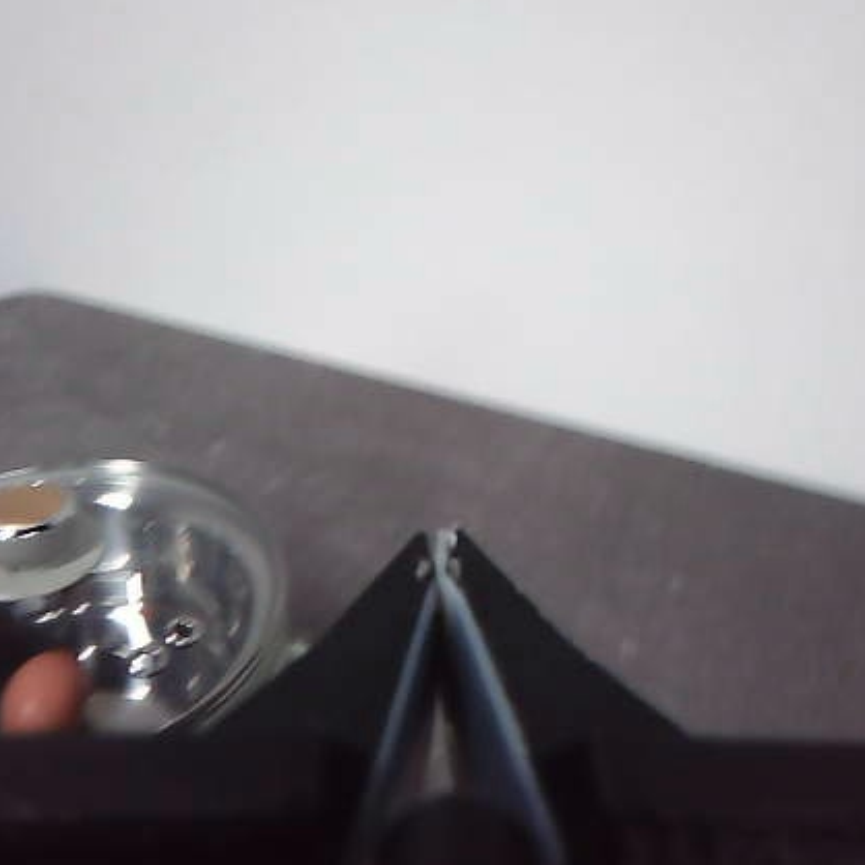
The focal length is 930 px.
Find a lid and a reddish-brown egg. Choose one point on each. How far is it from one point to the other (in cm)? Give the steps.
Lid: at (156, 599), depth ≈ 54.9 cm
Reddish-brown egg: at (38, 694), depth ≈ 47.0 cm
Difference in the image plane ≈ 4.5 cm
Depth difference = 54.9 − 47.0 = 7.9 cm
Total distance = √(difference in the image plane² + depth difference²) = √(4.5² + 7.9²) = 9.1 cm
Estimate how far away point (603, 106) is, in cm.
77.0
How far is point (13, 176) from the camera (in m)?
1.05
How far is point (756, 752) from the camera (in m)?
0.06
